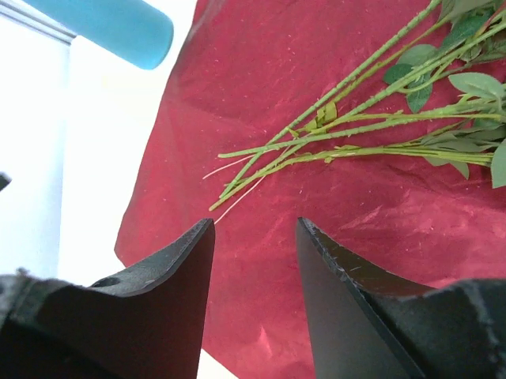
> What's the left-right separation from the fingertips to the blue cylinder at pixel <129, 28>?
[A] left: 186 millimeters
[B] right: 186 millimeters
[A] left: 186 millimeters
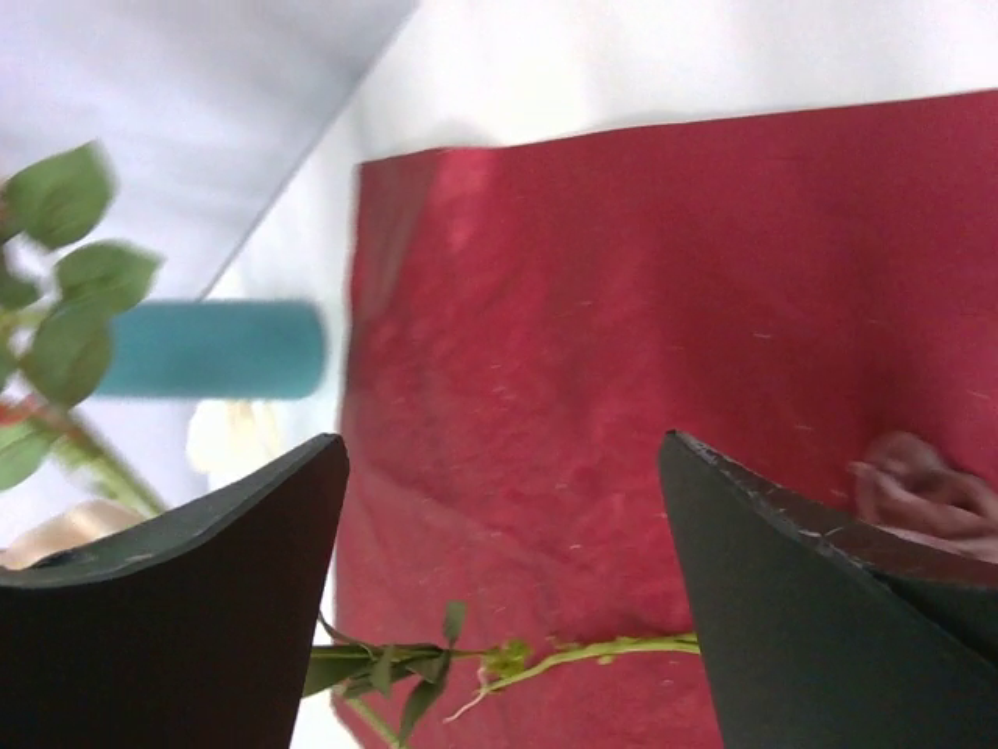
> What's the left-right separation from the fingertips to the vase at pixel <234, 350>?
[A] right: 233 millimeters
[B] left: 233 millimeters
[B] left: 233 millimeters
